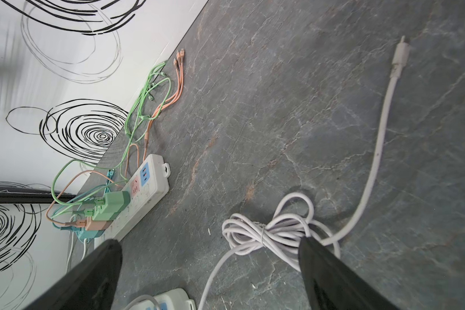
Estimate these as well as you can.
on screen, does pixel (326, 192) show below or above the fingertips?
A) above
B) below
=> A
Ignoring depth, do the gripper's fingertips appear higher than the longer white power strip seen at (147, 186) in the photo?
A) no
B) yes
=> A
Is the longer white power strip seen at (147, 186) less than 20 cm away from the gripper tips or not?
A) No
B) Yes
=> A
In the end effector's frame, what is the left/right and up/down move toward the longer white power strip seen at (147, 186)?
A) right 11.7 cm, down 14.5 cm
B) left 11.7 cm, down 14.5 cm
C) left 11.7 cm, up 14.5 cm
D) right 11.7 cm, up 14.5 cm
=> B
